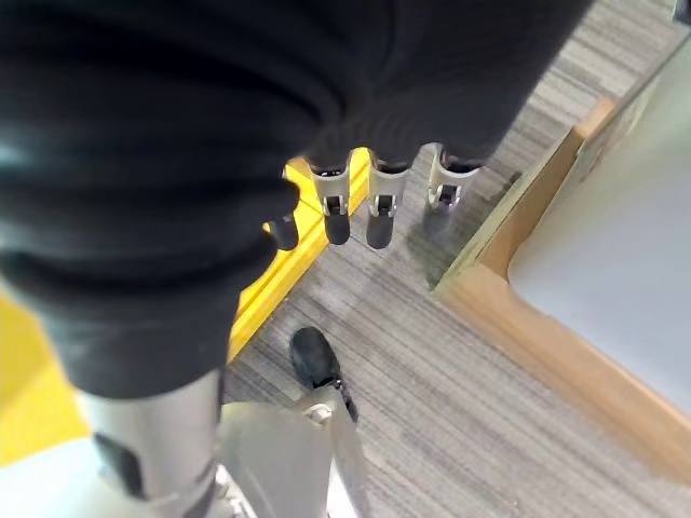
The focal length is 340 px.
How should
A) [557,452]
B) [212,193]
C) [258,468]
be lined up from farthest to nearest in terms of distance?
[557,452]
[258,468]
[212,193]

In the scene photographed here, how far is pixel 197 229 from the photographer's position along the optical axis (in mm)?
62

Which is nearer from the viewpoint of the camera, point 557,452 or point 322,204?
point 322,204

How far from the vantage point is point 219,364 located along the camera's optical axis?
8.4 centimetres

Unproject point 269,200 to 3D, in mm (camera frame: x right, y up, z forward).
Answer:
(-13, 16, 72)

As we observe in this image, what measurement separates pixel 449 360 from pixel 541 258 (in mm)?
293

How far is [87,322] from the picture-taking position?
0.062 meters

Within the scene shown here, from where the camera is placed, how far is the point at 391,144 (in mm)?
101

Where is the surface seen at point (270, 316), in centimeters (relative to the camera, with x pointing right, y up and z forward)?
(-11.3, -7.5, 64.2)

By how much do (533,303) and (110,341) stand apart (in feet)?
1.762

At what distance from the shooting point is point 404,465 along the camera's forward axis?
601 millimetres

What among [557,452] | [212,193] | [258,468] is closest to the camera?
[212,193]

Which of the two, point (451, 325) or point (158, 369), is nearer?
point (158, 369)

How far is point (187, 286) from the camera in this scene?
0.215 feet

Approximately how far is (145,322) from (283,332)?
58.4 cm

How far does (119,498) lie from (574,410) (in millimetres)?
779

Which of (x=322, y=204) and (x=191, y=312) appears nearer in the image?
(x=191, y=312)

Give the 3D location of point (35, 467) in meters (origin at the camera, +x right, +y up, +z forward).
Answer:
(-0.106, -0.068, 0.119)

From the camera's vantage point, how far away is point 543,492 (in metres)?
0.607

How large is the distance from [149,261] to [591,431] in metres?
0.834

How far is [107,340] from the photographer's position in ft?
0.213

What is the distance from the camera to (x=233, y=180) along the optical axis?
0.204 ft

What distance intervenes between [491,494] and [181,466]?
0.690 meters
